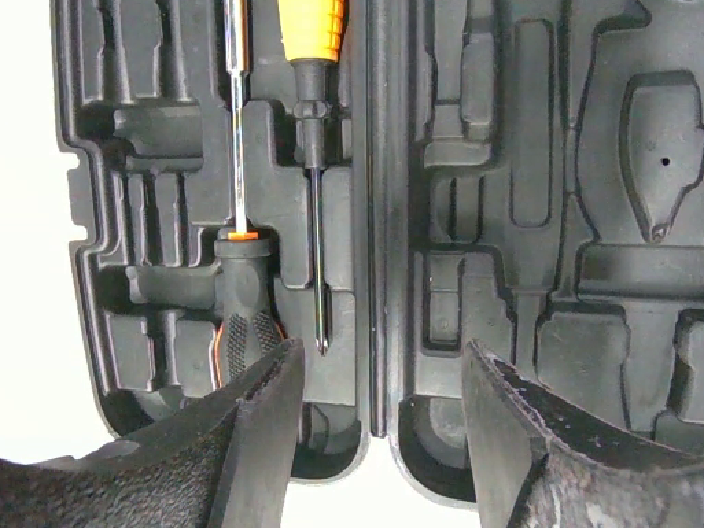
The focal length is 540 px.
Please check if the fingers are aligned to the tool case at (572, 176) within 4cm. nope
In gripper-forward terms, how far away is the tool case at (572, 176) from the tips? Looks like 0.082m.
